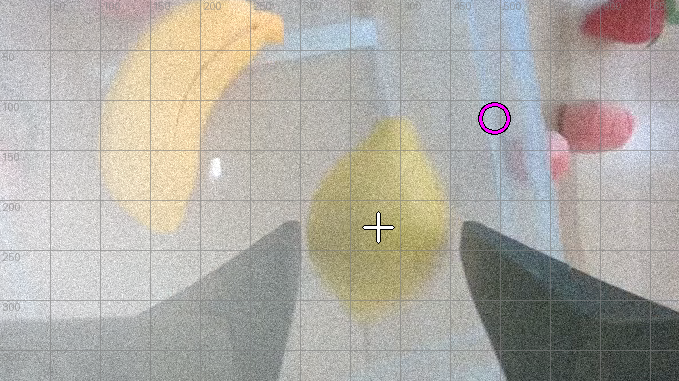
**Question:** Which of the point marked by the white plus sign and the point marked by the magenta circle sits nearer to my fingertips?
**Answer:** The point marked by the white plus sign

